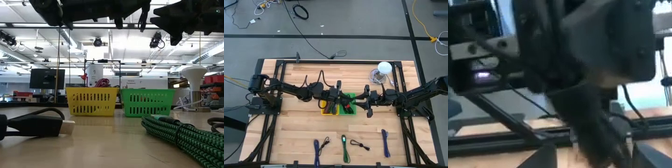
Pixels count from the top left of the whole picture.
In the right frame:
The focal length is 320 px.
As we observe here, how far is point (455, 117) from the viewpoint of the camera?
2403 millimetres

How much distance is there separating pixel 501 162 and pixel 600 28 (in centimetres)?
52.2

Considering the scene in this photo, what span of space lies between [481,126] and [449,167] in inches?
7.59

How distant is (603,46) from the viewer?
141mm

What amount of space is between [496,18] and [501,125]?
2.003ft

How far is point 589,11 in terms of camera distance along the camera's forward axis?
5.17 inches

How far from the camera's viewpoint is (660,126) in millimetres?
645

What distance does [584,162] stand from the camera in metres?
0.573

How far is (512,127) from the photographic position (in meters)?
0.641

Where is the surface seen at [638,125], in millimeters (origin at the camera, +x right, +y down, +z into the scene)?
(164, 87, 651)

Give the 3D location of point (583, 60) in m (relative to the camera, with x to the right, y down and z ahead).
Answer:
(0.009, -0.009, 0.118)

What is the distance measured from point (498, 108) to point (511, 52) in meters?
0.462

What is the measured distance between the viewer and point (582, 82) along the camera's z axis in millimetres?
114

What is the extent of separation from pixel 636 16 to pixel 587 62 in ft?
0.169

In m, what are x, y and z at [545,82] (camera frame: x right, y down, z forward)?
(-0.005, 0.000, 0.113)

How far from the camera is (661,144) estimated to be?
609 millimetres

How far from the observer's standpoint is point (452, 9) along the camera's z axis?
0.641ft
